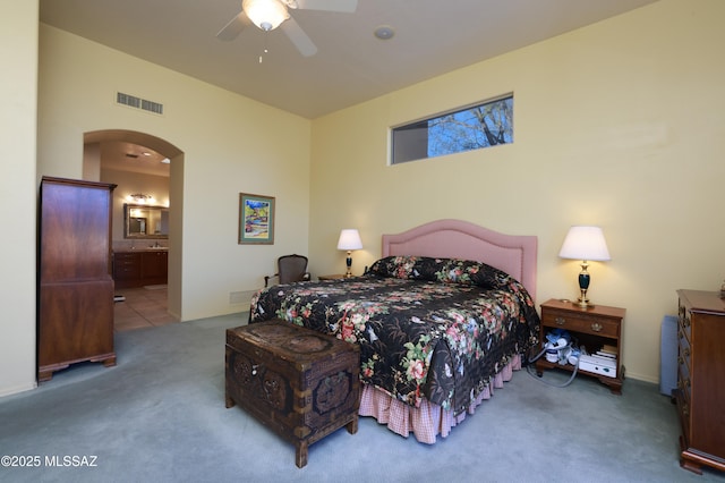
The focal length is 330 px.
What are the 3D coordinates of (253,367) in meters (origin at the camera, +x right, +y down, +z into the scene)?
(-0.68, 0.78, 2.03)

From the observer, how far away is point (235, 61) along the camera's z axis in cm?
398

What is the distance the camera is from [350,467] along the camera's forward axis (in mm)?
1726

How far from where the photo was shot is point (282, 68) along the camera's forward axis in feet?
13.4

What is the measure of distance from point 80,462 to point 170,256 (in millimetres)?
3460

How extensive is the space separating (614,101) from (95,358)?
17.1 feet

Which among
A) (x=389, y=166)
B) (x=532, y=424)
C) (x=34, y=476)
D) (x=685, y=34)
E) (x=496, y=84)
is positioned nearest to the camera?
(x=34, y=476)

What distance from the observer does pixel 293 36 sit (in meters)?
2.43

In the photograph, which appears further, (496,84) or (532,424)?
(496,84)

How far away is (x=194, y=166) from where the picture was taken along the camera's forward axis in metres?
4.54

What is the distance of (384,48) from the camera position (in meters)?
3.58

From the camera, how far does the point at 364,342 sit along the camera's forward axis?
2113 millimetres

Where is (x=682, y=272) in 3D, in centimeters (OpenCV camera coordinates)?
(261, 25, 267)

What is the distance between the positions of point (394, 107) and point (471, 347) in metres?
3.67

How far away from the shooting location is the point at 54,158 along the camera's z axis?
347 cm

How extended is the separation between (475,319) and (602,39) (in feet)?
9.63

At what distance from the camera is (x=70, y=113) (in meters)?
3.57

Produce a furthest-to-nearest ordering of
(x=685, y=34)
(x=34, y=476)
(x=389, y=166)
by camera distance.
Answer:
1. (x=389, y=166)
2. (x=685, y=34)
3. (x=34, y=476)

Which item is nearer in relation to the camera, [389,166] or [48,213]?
[48,213]

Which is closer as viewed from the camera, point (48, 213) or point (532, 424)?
point (532, 424)

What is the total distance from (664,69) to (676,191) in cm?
104

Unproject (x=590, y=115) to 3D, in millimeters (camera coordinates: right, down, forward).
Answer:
(2166, -1198, 3111)

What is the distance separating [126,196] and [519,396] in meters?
9.24
